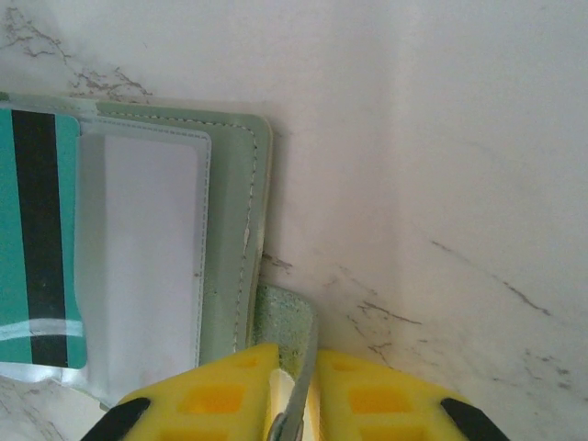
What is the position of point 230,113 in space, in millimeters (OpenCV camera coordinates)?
(-16, -27, 88)

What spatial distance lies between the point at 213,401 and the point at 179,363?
0.036m

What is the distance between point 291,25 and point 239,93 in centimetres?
1.9

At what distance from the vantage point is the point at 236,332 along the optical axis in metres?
0.093

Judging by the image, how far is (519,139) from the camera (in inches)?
2.58

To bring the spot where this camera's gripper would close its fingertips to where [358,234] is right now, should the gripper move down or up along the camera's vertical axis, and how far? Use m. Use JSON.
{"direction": "up", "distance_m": 0.034}

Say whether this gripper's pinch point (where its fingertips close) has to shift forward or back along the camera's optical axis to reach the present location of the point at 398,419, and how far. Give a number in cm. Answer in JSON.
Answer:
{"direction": "back", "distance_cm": 3.5}

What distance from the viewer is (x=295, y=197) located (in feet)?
0.282

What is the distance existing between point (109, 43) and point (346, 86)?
0.072 m

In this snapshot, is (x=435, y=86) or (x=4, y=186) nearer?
(x=435, y=86)

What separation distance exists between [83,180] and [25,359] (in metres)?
0.067

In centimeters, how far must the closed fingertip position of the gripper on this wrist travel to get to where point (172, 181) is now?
5.7

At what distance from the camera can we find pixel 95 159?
103 millimetres

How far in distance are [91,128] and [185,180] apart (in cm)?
3.7

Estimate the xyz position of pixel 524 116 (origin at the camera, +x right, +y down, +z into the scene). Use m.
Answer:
(0.042, -0.019, 0.065)

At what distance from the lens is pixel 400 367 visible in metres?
0.082

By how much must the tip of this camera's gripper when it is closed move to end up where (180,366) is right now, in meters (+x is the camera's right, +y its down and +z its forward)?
(-0.033, 0.005, 0.010)

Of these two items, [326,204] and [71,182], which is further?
[71,182]

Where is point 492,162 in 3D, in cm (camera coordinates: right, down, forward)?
(3.8, -1.2, 6.8)

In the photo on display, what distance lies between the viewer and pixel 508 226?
0.069 metres

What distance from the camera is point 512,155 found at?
0.067 meters

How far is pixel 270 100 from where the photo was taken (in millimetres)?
84

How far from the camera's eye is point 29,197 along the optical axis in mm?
108

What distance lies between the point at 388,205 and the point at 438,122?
1.9 cm

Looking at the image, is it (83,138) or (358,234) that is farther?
(83,138)
